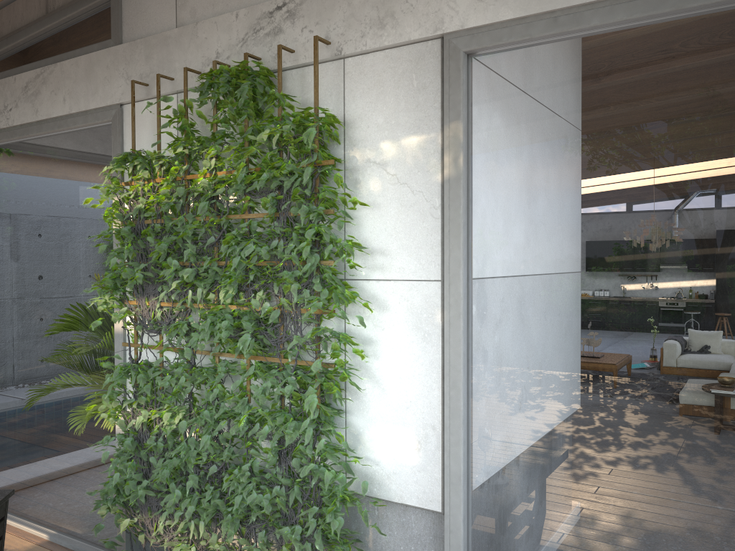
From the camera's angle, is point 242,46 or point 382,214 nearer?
point 382,214

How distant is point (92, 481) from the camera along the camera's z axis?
3.84 meters

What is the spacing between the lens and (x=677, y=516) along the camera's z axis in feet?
6.97

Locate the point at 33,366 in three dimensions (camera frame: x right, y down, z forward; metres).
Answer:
(-2.18, 0.59, 4.16)

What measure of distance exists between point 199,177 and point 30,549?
2.64 m

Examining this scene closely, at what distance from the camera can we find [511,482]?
7.99 ft

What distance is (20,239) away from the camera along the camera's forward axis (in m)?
4.21

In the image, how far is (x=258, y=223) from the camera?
9.68ft

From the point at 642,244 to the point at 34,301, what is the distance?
3690 millimetres

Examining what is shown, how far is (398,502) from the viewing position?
268 cm

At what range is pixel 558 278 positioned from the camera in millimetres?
2321

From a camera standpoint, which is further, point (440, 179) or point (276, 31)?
point (276, 31)

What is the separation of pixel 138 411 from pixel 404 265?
1.70 m

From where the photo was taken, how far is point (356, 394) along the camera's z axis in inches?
109

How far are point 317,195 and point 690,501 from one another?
1773mm

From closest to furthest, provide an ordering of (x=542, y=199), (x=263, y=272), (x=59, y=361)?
1. (x=542, y=199)
2. (x=263, y=272)
3. (x=59, y=361)

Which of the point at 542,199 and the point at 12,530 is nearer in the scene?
the point at 542,199

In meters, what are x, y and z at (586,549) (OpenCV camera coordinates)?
(0.79, 0.98, 2.29)

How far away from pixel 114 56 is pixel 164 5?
0.44 metres

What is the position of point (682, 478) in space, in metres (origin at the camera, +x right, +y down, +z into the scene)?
(1.05, 0.67, 2.12)

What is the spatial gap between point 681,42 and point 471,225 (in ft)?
3.08

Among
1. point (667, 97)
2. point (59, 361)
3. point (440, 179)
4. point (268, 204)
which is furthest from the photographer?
point (59, 361)

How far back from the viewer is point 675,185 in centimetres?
211
